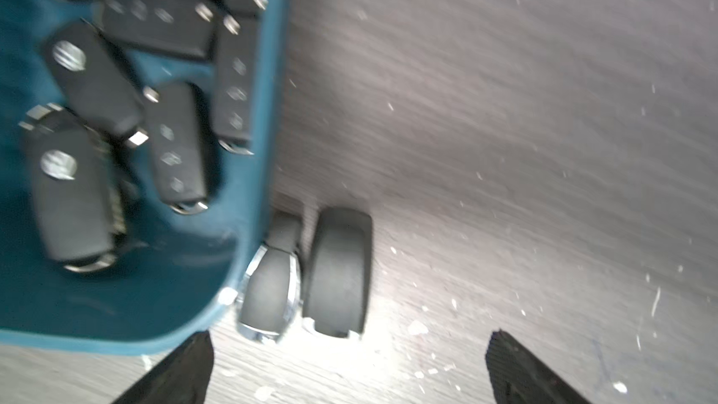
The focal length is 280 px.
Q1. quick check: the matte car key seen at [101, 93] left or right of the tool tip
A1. left

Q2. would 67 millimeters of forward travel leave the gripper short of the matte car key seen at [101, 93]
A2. yes

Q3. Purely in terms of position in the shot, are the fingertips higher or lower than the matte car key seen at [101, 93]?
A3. lower

